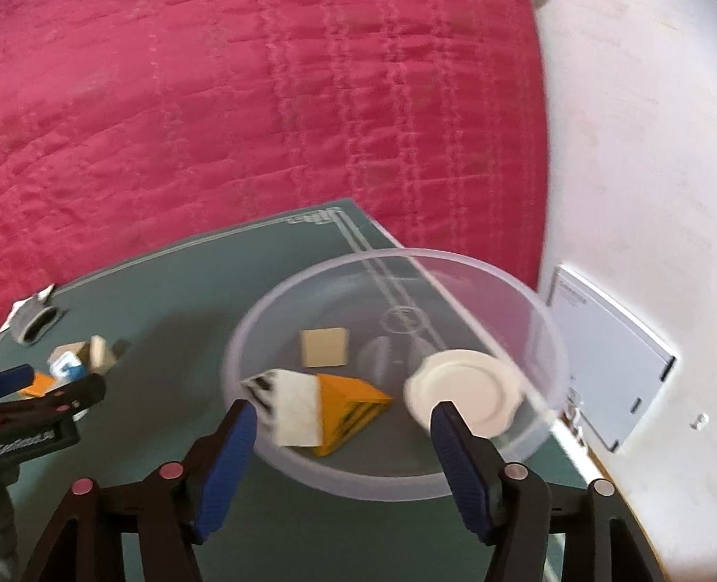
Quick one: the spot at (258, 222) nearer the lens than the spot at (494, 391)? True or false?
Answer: False
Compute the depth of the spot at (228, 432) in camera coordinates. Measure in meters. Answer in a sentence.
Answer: The spot at (228, 432) sits about 0.084 metres away.
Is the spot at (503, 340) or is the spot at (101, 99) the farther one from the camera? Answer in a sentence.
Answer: The spot at (101, 99) is further.
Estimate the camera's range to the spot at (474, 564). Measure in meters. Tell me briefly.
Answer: Approximately 0.106 metres.
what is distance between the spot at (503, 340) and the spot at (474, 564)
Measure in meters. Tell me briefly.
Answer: 0.166 metres or so.
